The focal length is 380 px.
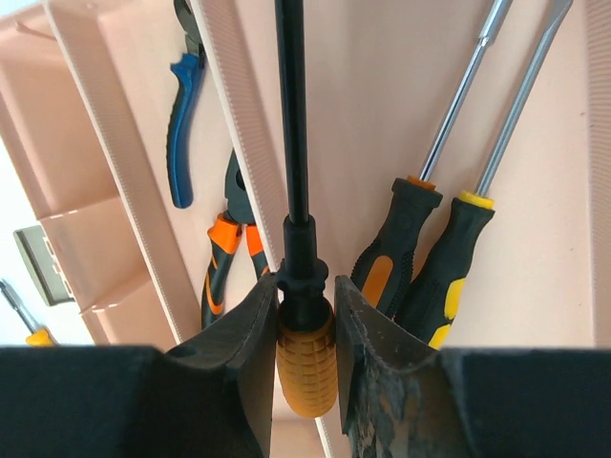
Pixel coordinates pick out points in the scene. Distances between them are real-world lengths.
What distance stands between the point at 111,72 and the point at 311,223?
0.759ft

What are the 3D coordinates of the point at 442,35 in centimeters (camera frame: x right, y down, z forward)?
(6.3, -9.3, 17.4)

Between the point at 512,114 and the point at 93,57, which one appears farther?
the point at 93,57

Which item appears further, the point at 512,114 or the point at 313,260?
the point at 512,114

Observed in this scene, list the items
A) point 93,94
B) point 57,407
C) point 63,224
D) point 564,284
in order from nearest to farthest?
point 57,407
point 564,284
point 93,94
point 63,224

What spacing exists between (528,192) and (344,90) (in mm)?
107

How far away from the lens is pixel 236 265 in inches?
11.80

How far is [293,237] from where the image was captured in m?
0.116

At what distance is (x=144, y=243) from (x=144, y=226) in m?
0.013

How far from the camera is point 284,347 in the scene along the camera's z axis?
13.5 cm

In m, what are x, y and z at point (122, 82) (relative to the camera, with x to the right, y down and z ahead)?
(-0.135, -0.109, 0.268)

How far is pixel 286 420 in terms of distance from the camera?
0.349 metres

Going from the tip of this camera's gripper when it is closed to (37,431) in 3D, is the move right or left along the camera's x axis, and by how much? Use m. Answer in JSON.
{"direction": "left", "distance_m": 0.021}

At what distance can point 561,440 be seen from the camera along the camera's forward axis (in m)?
0.029

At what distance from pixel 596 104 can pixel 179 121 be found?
241 millimetres

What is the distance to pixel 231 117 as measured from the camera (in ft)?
0.538

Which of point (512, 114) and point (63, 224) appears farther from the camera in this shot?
point (63, 224)

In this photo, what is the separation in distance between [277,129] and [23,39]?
28.9cm

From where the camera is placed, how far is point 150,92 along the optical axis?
269 millimetres

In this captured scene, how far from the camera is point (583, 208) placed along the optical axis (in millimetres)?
187

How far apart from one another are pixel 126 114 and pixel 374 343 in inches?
10.58

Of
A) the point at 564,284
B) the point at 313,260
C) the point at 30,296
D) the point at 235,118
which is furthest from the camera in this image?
the point at 30,296

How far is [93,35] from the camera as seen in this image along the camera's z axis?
0.829 ft

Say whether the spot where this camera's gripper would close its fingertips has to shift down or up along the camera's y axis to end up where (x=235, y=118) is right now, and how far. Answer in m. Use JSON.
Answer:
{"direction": "up", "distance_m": 0.070}

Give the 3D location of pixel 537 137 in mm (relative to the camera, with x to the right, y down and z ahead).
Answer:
(111, -47, 180)

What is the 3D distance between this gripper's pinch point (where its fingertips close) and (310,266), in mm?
30

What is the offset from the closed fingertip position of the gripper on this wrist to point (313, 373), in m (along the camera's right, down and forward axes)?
(0.002, 0.034, -0.010)
